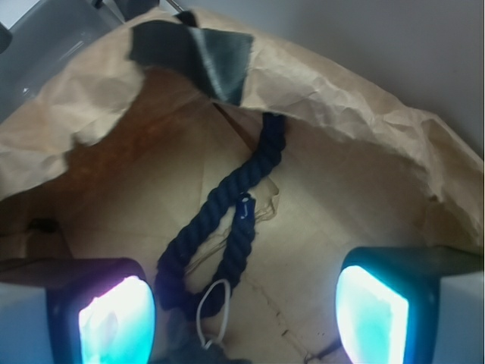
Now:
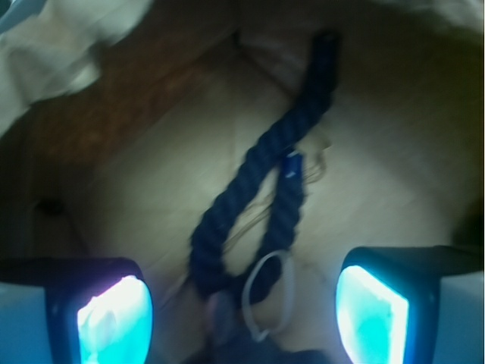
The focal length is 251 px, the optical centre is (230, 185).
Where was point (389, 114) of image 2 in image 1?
[331, 169]
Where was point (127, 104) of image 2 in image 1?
[114, 144]
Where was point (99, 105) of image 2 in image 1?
[90, 147]
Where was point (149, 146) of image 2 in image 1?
[131, 179]
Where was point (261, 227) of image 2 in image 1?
[219, 254]
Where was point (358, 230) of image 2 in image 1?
[300, 263]
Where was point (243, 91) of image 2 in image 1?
[214, 137]
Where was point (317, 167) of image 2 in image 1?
[270, 208]
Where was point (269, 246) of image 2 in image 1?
[222, 272]
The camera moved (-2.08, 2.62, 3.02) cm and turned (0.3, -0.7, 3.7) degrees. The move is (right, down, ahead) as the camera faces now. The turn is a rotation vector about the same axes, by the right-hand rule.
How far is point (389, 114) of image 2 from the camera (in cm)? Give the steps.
Same point in image 1: (331, 169)
Lens distortion: too large to triangulate
Depth: about 13.9 cm
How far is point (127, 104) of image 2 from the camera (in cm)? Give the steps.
Same point in image 1: (114, 144)
Lens distortion: small
Without the rotation = (114, 144) rotated by (-0.3, 0.7, -3.7) degrees = (115, 153)
Shift in y = 153 - 104 = 49 px
Pixels from centre = 153 - 185 = -32 px
Depth = (focal length * move down - pixels from centre * move ahead) / shift = (251 * 2.62 - (-32) * 3.02) / 49 = (657.62 - (-96.64)) / 49 = 754.26 / 49 = 15.4 cm
